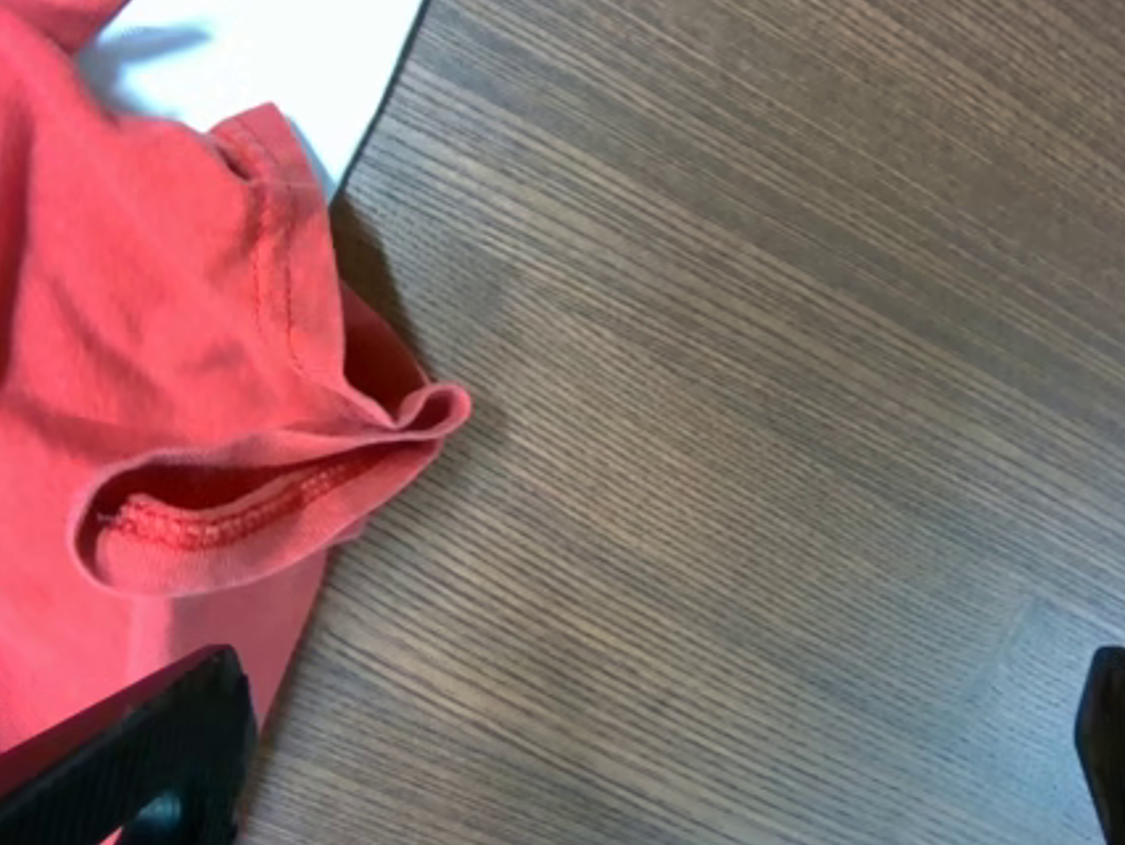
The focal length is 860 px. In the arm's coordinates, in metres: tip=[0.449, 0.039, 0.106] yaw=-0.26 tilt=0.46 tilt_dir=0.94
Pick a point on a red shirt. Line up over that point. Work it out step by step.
Red shirt: pixel (40, 363)
Going straight down, the gripper lands at: (583, 510)
Error right in the picture ~ -0.111 m
Error up in the picture ~ 0.035 m
Picture right, in the arm's axes = (cos(yaw), sin(yaw)) = (cos(-0.26), sin(-0.26)) = (0.966, -0.257)
Picture up, in the arm's axes = (-sin(yaw), cos(yaw)) = (0.257, 0.966)
Move = error right * picture right + error up * picture up = -0.111 * (0.966, -0.257) + 0.035 * (0.257, 0.966) = (-0.098, 0.062) m
Goal = tip + move = (0.449, 0.039) + (-0.098, 0.062) = (0.351, 0.101) m
Distance to move = sqrt((-0.098)**2 + 0.062**2) = 0.116 m
Already lined up (within 0.02 m)? 0.116 >= 0.02, so no
